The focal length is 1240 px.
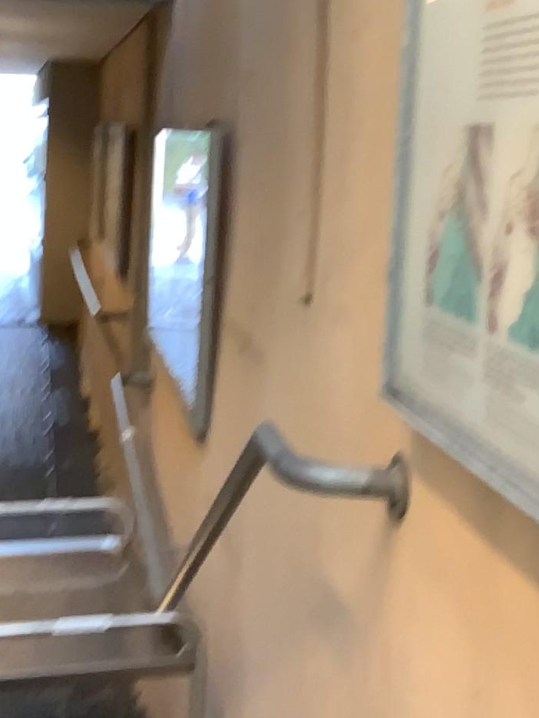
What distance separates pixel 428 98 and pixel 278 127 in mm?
1295

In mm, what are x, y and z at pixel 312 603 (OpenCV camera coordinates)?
(75, 420, 2211)

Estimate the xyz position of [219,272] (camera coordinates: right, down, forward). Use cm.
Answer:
(-14, -24, 341)

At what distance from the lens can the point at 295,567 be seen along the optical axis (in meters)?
2.35

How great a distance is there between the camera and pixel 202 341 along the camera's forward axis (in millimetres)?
3575

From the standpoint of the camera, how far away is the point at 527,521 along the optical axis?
1.25m

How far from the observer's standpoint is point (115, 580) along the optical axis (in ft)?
11.5

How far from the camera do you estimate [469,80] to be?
4.42 feet

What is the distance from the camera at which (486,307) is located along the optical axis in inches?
50.8

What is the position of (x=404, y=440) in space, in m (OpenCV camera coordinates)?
(0.19, 0.11, 1.72)

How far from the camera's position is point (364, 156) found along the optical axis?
6.44ft

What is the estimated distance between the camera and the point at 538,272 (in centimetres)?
116

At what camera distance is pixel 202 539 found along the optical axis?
8.07ft
